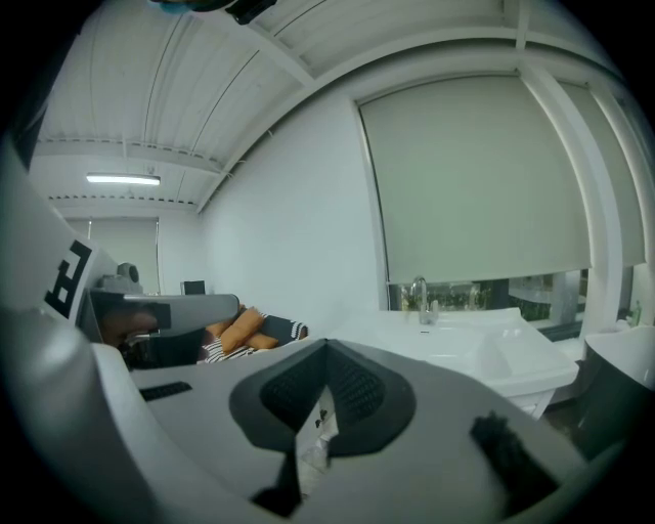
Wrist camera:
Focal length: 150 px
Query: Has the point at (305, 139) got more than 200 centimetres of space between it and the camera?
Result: No
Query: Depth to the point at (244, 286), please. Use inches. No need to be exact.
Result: 70
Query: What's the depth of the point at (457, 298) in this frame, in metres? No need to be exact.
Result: 0.78
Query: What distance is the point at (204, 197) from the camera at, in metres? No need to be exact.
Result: 2.42
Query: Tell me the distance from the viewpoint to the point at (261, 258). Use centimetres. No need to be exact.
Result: 153
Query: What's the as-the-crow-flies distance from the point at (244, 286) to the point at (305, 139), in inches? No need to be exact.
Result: 69
